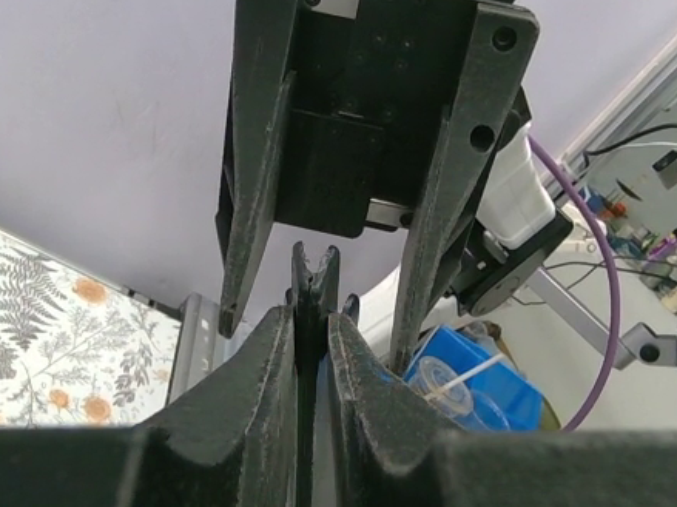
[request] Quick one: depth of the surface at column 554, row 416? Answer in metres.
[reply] ~2.726 m
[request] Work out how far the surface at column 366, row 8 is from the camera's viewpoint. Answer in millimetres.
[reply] ~208 mm
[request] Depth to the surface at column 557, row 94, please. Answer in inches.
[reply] ~30.0 in
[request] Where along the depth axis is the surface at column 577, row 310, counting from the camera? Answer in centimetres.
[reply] ~81.7 cm
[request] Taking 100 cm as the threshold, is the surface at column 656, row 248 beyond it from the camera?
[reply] yes
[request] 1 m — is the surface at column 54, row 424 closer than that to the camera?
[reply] yes
